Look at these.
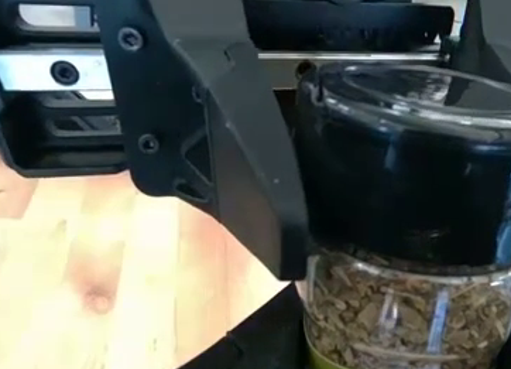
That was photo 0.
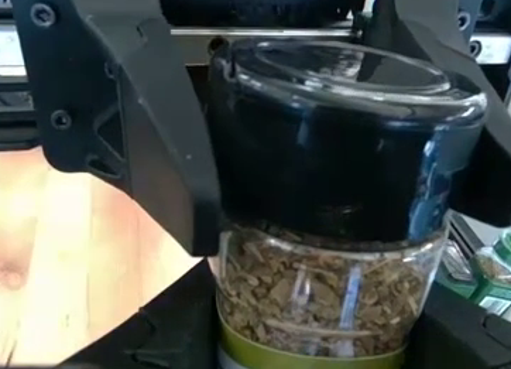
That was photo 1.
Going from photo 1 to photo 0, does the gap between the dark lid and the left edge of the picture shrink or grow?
grow
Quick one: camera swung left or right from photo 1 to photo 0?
left
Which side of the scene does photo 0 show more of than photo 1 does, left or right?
left
